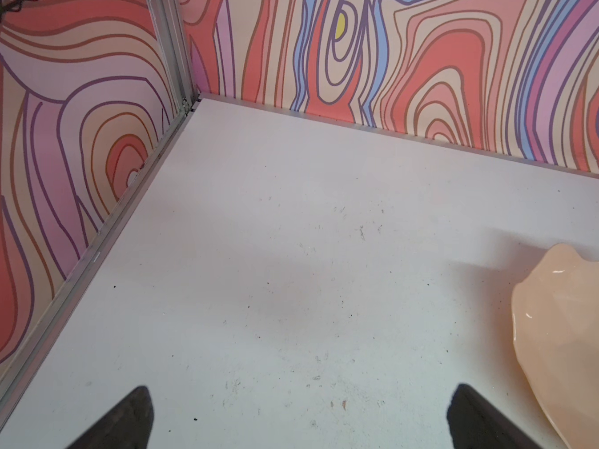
What is the depth value of the spot at (596, 27) (mm)?
Answer: Around 411 mm.
What is the depth value of the spot at (112, 269) (mm)?
Answer: Around 351 mm.
What is the depth value of the spot at (290, 433) (mm)?
Answer: Around 275 mm.
What is the depth value of the spot at (567, 395) (mm)?
Answer: Around 308 mm.
What is the depth value of the spot at (577, 150) (mm)?
Answer: Around 533 mm.
What is the depth value of the spot at (97, 252) (mm)?
Answer: Around 410 mm.
